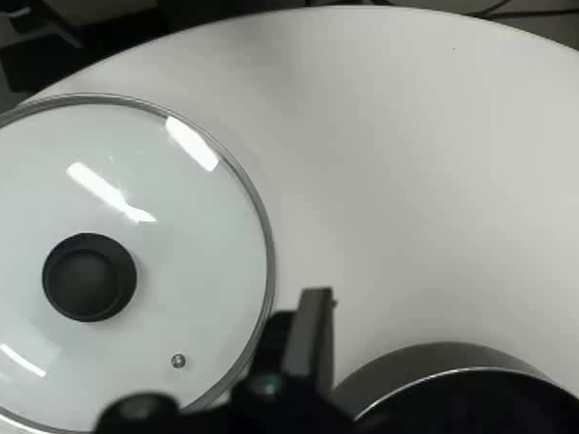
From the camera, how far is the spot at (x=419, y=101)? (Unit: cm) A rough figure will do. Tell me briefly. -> The depth is 53 cm.
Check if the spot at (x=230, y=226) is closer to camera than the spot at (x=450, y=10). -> yes
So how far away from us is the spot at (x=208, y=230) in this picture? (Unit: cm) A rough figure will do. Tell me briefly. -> That's 53 cm.
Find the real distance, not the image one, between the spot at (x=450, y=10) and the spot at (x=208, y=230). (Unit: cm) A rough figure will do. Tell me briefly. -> Estimated: 98 cm.
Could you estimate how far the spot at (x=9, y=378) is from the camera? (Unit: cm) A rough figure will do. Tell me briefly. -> Roughly 53 cm.
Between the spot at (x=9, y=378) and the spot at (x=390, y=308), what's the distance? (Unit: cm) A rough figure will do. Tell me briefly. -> About 28 cm apart.
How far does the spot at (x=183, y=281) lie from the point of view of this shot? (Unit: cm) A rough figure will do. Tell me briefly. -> Somewhere near 53 cm.
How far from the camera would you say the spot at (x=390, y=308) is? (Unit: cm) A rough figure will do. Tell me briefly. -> 54 cm, roughly.
